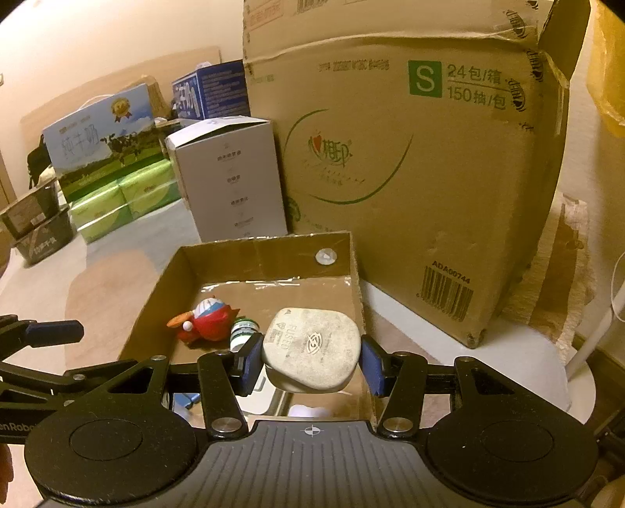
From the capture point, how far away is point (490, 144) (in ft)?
0.513

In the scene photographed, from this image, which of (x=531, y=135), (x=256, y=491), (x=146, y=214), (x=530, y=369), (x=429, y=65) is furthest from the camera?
(x=146, y=214)

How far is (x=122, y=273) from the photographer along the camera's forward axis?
1.367ft

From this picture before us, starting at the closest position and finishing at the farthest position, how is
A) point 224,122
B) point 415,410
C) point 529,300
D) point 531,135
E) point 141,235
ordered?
point 415,410
point 531,135
point 529,300
point 224,122
point 141,235

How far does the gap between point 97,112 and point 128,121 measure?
0.082m

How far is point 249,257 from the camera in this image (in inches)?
13.57

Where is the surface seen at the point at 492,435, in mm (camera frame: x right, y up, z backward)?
(39, -36, -47)

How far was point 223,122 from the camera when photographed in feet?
1.130

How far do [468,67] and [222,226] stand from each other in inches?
13.58

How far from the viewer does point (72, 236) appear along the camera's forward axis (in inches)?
22.25

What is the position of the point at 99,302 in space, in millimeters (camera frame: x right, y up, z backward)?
(-328, -50, -364)

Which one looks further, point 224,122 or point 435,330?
point 224,122

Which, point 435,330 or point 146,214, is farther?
point 146,214

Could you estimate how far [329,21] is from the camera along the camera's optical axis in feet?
0.653

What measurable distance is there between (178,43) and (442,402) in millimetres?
2029

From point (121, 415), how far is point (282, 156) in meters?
0.375

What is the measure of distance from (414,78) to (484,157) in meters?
0.078

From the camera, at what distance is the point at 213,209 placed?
36.6cm

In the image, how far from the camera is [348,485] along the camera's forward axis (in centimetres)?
4.1

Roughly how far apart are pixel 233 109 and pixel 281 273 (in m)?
0.295

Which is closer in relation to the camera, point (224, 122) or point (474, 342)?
point (474, 342)

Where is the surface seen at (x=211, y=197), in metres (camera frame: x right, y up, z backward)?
(-0.129, 0.094, -0.356)

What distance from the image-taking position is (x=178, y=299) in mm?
317
